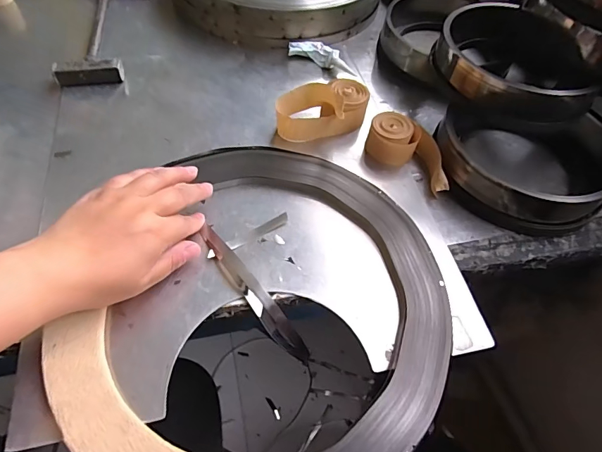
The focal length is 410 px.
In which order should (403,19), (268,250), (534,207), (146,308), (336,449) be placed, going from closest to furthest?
(336,449)
(146,308)
(268,250)
(534,207)
(403,19)

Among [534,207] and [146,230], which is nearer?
[146,230]

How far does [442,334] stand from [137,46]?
49.8cm

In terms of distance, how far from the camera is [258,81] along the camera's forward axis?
514mm

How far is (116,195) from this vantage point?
1.014ft

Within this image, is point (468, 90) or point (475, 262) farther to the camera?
point (468, 90)

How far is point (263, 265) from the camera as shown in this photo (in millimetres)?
366

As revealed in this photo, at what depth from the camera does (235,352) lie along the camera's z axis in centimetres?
105.8

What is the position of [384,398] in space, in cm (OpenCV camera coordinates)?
(6.1, 12.6, 30.7)

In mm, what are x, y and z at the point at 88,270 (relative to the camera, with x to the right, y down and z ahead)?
(-145, 30, 280)

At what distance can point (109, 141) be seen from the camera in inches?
17.09

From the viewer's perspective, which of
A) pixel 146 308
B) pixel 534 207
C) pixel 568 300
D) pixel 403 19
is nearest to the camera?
pixel 146 308

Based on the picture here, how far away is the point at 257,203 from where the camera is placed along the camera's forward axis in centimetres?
40.8

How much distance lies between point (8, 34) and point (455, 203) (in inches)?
24.35

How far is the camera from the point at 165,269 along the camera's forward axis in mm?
324

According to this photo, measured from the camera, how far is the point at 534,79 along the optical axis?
56.5 centimetres

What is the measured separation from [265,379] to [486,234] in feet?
2.575

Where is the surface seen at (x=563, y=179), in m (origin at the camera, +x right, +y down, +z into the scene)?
(0.293, -0.053, 0.460)

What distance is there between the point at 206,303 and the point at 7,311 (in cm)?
13.6

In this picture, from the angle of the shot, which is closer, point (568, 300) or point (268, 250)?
point (268, 250)

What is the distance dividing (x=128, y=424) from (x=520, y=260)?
1.194 ft

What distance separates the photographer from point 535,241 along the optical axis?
1.349 feet

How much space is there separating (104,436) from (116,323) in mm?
85
